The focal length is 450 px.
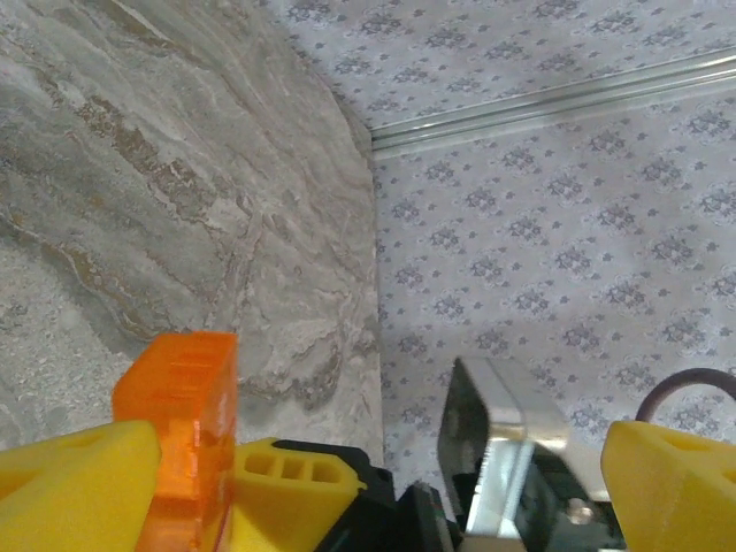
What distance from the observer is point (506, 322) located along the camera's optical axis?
2.305ft

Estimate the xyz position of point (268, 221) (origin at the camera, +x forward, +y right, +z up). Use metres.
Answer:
(0.454, -0.106, 0.056)

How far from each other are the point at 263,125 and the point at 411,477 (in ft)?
1.884

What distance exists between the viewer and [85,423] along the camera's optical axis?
0.261 metres

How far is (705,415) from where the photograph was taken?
0.582 metres

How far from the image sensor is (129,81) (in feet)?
1.021

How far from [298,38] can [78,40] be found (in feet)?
1.055

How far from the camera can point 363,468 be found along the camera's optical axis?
170 millimetres

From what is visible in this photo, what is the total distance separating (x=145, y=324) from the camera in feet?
1.005

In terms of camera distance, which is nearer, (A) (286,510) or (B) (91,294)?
(A) (286,510)

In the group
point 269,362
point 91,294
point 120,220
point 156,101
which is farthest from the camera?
point 269,362

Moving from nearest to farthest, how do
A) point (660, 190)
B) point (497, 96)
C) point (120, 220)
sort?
point (120, 220) < point (660, 190) < point (497, 96)

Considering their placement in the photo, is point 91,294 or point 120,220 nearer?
point 91,294

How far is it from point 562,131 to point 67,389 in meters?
0.715

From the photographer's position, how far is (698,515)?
2.66 inches

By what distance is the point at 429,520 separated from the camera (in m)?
0.157

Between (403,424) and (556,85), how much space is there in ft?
1.919

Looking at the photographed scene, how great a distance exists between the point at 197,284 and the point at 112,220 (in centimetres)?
8.3

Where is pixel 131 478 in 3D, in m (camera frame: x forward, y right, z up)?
(0.084, -0.046, -0.038)

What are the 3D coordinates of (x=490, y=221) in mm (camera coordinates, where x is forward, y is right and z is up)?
(733, 190, 90)

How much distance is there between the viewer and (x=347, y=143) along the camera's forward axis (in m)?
0.656

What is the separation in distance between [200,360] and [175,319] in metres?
0.241
